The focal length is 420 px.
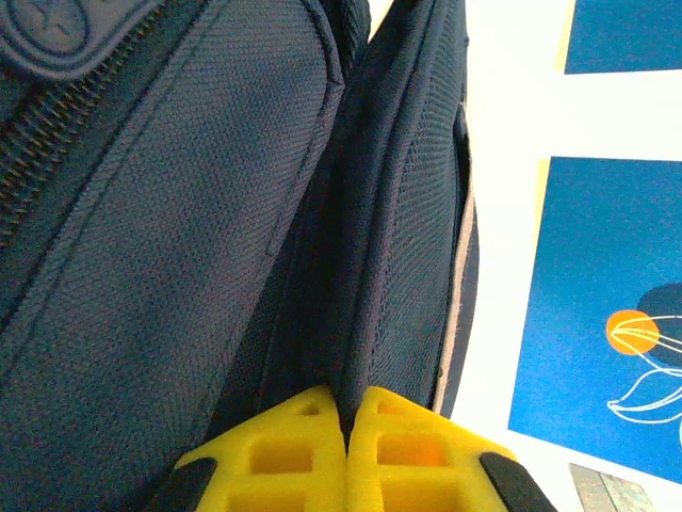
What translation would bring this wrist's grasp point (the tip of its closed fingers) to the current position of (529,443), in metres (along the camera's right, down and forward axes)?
(0.285, 0.252, 0.542)

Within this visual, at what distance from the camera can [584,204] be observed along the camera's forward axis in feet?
1.896

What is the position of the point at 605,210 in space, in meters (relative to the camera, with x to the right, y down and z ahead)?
(0.361, -0.061, 0.567)

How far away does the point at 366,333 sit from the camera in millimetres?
81

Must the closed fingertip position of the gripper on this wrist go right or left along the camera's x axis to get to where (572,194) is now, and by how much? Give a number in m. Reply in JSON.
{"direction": "right", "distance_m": 0.322}

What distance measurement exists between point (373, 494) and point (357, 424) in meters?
0.019

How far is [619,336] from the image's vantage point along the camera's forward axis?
22.48 inches

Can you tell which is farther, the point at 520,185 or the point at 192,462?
the point at 520,185

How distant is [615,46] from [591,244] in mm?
263

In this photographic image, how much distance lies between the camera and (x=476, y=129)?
631 mm

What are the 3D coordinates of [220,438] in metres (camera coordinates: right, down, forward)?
(-0.020, 0.031, 0.070)

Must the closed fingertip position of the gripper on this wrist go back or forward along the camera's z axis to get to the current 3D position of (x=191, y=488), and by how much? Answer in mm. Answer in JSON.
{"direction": "back", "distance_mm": 37}

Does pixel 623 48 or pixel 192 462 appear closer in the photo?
pixel 192 462

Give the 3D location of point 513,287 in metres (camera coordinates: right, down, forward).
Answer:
(0.258, 0.048, 0.628)

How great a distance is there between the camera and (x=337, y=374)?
0.082 m

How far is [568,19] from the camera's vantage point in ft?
1.861

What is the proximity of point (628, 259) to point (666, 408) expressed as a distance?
0.667 feet

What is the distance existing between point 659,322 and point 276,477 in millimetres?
655

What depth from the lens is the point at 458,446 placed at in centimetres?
6.6

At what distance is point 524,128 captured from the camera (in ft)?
1.978

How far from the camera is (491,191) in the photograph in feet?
2.064

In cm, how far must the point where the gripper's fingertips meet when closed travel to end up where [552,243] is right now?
59.1

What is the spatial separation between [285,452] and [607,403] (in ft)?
2.177

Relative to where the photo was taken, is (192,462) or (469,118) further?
(469,118)
